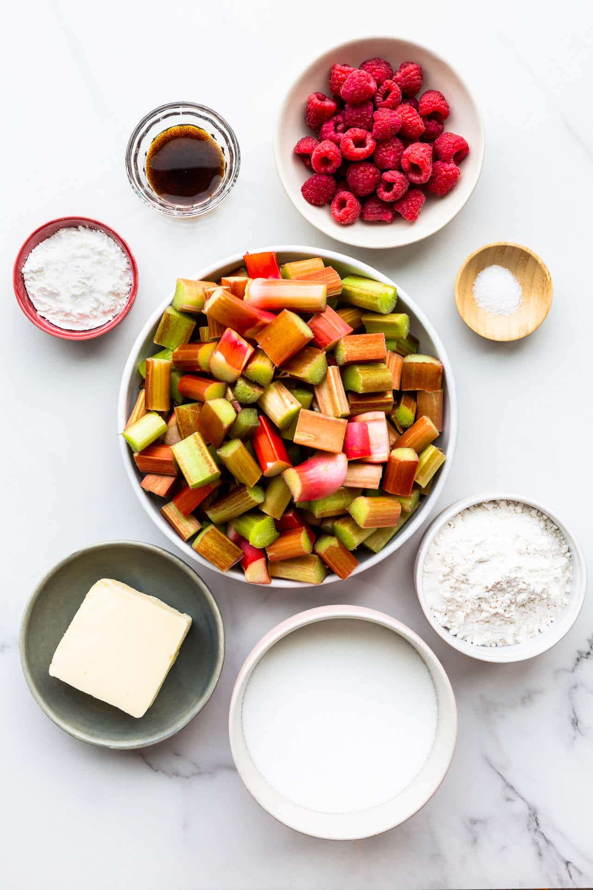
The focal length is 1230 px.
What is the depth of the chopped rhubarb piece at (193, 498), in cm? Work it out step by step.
Edges: (183, 515), (218, 480)
Actual size ≈ 3.1 cm
Size in the image = √((218 - 183)² + (515 - 480)²) = 49 px
Distance = focal length × actual size / size in the image = 1230 × 3.1 / 49 = 77.8 cm
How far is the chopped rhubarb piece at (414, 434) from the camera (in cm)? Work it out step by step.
Edges: (394, 448), (427, 416)
Actual size ≈ 2.9 cm
Size in the image = √((427 - 394)² + (448 - 416)²) = 46 px
Distance = focal length × actual size / size in the image = 1230 × 2.9 / 46 = 77.5 cm
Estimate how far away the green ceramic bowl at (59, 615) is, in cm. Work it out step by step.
Edges: (121, 541), (121, 749)
Actual size ≈ 13.3 cm
Size in the image = 749 - 541 = 208 px
Distance = focal length × actual size / size in the image = 1230 × 13.3 / 208 = 78.6 cm
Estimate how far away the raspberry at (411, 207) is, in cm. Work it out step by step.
Edges: (423, 192), (401, 217)
Actual size ≈ 2.1 cm
Size in the image = √((423 - 401)² + (217 - 192)²) = 33 px
Distance = focal length × actual size / size in the image = 1230 × 2.1 / 33 = 78.3 cm
